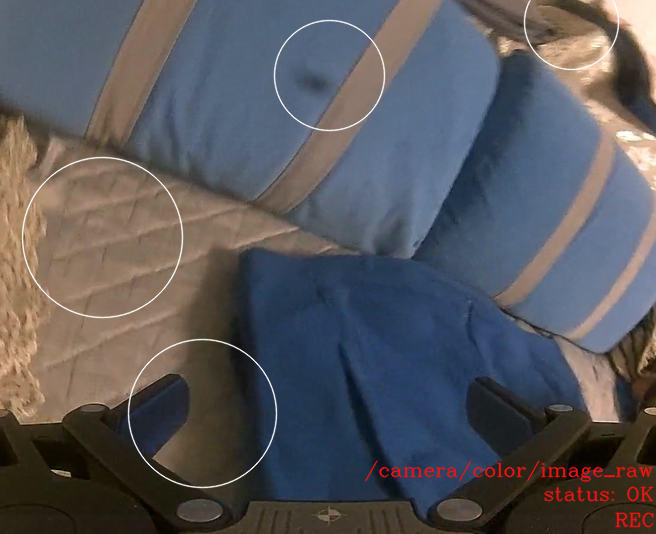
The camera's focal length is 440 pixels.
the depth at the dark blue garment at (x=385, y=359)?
about 0.384 m

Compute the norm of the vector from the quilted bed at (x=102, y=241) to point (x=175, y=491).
about 0.336 m

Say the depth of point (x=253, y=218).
about 0.471 m

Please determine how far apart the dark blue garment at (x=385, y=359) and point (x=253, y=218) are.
about 0.209 m

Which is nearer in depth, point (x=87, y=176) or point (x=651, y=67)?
point (x=87, y=176)

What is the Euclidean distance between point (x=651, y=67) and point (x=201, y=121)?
about 0.704 m

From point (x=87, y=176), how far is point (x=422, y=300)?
about 0.367 m

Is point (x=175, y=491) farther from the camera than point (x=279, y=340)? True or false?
false

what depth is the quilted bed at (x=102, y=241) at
about 0.348 m

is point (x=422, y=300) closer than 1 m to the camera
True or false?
true

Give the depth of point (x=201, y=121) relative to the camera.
about 0.375 m

